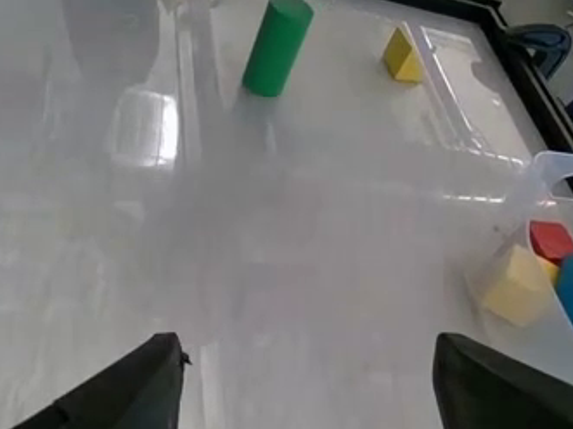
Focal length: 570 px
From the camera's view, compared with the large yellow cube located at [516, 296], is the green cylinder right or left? left
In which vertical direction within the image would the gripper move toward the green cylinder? up
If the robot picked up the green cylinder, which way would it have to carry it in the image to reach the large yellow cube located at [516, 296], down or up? down
